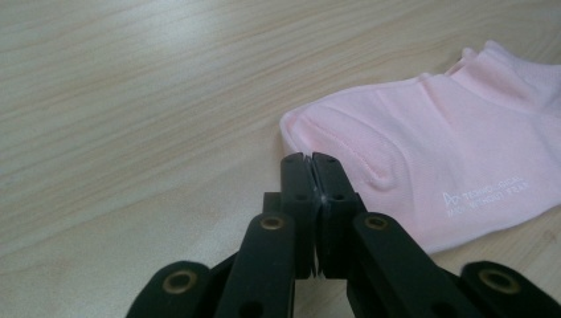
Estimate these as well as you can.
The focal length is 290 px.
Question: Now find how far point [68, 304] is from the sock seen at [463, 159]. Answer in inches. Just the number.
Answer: 6.2

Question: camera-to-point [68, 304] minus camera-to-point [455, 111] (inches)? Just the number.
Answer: -1.9

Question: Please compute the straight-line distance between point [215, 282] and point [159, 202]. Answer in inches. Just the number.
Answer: 2.4

